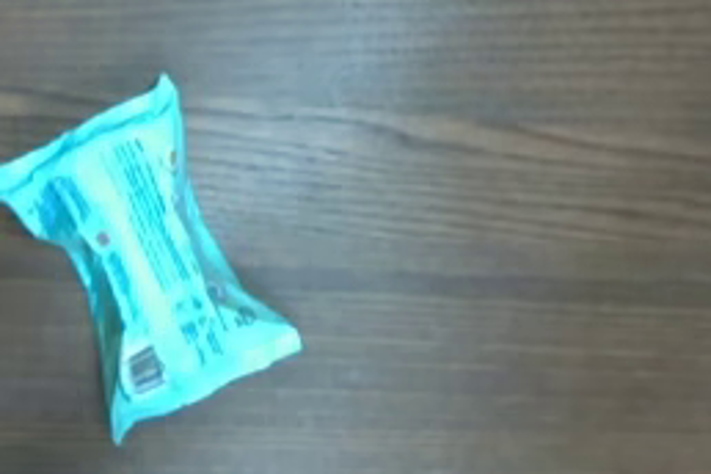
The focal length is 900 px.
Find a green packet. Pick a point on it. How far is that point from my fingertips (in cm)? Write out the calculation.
Where the fingertips would meet: at (335, 437), depth ≈ 9.5 cm
Green packet: at (100, 191), depth ≈ 35.1 cm
Ahead = object depth − fingertip depth = 35.1 − 9.5 = 25.6 cm
Right of the fingertips ≈ -9.5 cm
Down from the fingertips ≈ -0.6 cm
Total distance = √(ahead² + right² + down²) = √(25.6² + (-9.5)² + (-0.6)²) = 27.3 cm
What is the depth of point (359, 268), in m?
0.404
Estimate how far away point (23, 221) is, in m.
0.348
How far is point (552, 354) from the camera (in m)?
0.420
